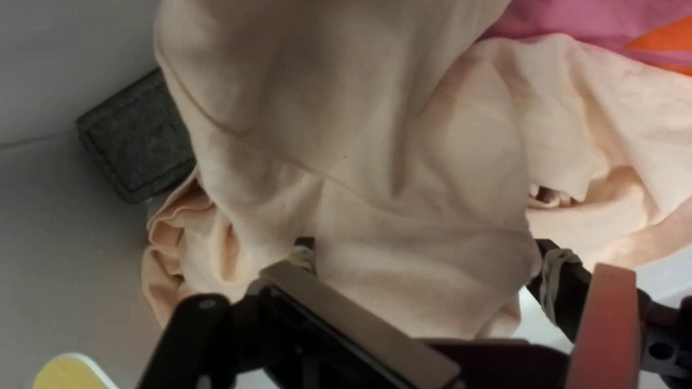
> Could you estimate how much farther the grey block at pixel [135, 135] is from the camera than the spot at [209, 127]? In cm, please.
6.0 cm.
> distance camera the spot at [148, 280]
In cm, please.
21.7 cm.
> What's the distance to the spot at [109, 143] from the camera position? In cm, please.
19.8 cm.
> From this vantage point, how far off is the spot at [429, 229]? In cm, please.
14.4 cm.
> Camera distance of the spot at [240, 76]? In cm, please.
13.5 cm.
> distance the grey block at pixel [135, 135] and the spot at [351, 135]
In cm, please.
11.9 cm.
